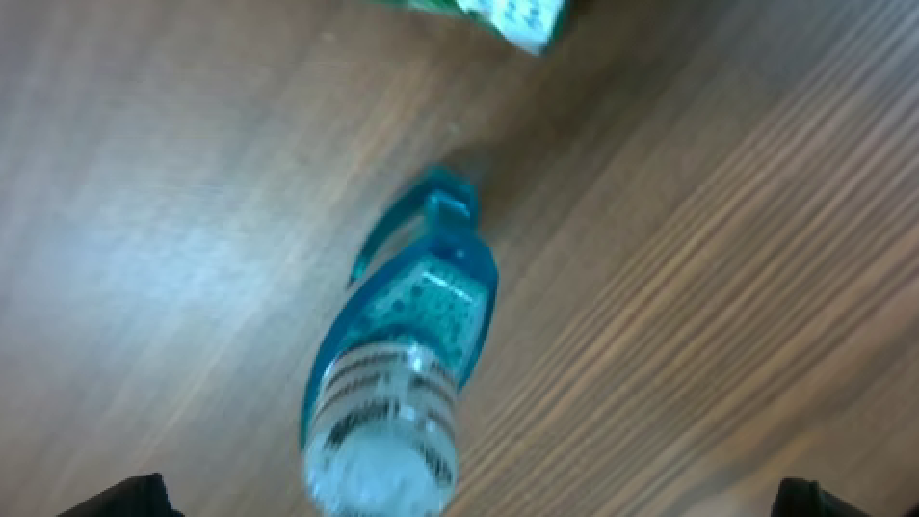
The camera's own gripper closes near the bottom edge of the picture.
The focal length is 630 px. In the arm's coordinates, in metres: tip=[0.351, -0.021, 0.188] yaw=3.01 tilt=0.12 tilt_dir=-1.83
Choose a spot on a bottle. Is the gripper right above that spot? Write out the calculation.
Bottle: pixel (399, 352)
Spot straight below the gripper: (463, 334)
Error right in the picture ≈ -0.015 m
Error up in the picture ≈ 0.003 m
Picture right, in the arm's axes = (cos(yaw), sin(yaw)) = (cos(3.01), sin(3.01)) = (-0.991, 0.131)
Picture up, in the arm's axes = (-sin(yaw), cos(yaw)) = (-0.131, -0.991)
Move = error right · picture right + error up · picture up = -0.015 · (-0.991, 0.131) + 0.003 · (-0.131, -0.991) = (0.014, -0.005) m
Goal = tip + move = (0.351, -0.021) + (0.014, -0.005) = (0.365, -0.026) m
Length of the move = √(0.014² + (-0.005)²) = 0.015 m
Lined up (within 0.02 m)? 0.015 < 0.02, so yes
